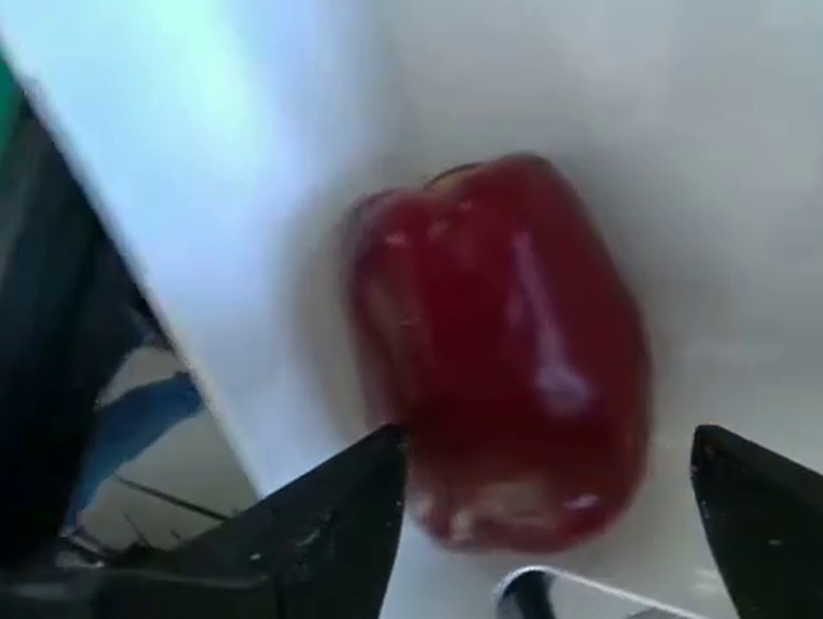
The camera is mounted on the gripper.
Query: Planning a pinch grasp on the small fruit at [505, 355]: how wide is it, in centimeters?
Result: 5.4 centimeters.
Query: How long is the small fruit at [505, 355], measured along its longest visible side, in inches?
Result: 3.0 inches.
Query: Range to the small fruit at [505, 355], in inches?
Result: 4.3 inches.
